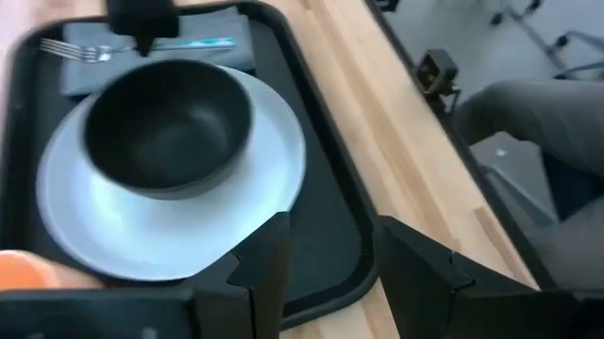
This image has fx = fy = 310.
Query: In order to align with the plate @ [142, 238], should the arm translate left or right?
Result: left
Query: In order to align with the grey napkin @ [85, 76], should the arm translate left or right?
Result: left
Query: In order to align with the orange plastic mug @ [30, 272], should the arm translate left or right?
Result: left
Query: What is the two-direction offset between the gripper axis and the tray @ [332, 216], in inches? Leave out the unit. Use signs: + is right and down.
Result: [0.9, 4.7]
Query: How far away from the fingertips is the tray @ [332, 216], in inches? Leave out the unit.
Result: 10.3
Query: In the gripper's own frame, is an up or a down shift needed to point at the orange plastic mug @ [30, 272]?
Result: down
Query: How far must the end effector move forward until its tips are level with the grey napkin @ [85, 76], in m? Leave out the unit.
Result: 0.310
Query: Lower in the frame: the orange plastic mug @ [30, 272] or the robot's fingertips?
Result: the orange plastic mug @ [30, 272]
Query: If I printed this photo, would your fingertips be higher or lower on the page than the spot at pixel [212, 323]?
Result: higher
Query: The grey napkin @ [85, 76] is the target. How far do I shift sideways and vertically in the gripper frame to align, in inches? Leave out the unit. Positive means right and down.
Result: [-11.5, -1.5]
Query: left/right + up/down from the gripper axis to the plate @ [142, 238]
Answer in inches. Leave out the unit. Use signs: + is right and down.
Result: [-7.2, 4.8]
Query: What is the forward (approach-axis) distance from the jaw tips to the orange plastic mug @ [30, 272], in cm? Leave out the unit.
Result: 8.6
